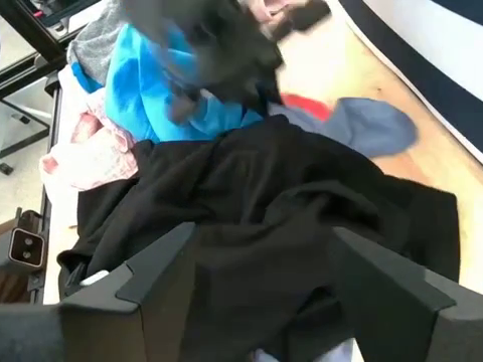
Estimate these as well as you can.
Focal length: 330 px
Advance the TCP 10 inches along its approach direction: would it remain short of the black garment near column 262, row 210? no
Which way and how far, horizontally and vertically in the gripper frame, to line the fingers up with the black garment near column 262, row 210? 0.4 inches to the right and 2.1 inches down
